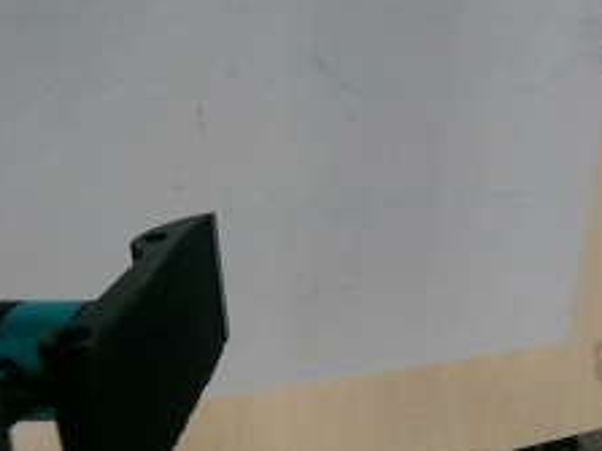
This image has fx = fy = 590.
How far away from the viewer does point (349, 130) sit? Measure in cm.
Answer: Approximately 34.9 centimetres
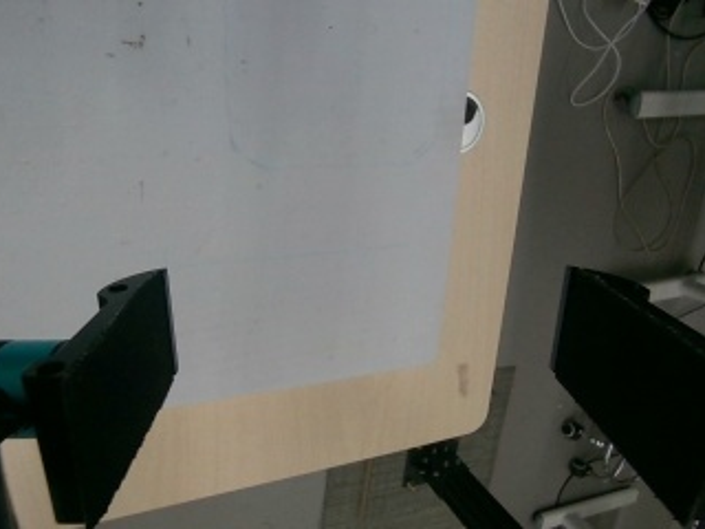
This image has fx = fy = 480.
How far away from the viewer does point (197, 95) sit? Measure in cm.
Answer: Approximately 32.5 centimetres
